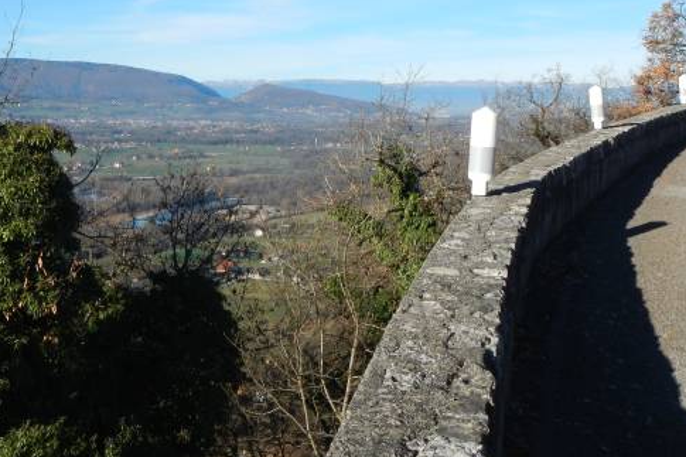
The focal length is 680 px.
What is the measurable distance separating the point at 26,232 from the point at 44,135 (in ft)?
7.41

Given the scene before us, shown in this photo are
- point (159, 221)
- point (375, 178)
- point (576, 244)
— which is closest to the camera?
point (576, 244)

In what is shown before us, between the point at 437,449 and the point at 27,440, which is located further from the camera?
the point at 27,440

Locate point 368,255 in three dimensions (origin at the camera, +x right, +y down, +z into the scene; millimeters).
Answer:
(416, 444, 11599)

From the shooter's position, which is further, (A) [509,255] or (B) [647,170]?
(B) [647,170]

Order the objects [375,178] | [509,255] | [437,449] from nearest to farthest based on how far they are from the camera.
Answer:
[437,449], [509,255], [375,178]

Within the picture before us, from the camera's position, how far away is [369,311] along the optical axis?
10458 millimetres

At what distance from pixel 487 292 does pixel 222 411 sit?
29.1 feet

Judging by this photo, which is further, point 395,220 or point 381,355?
point 395,220

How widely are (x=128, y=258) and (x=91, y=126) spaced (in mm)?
38684

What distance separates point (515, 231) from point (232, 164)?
121ft

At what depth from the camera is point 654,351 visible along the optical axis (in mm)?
4623

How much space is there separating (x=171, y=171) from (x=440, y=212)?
9395 millimetres

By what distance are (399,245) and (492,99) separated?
9864mm

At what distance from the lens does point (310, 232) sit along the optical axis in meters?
13.0

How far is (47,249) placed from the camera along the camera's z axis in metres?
9.24

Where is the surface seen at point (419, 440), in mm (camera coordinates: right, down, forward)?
(274, 772, 2572)

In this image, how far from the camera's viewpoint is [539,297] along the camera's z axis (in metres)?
5.50

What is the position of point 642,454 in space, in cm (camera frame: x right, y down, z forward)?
(145, 109, 352)

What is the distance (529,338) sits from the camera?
4.80 meters

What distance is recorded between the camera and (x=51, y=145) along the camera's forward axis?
10.5 meters

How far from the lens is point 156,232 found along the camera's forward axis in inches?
697

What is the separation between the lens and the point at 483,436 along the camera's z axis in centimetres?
258
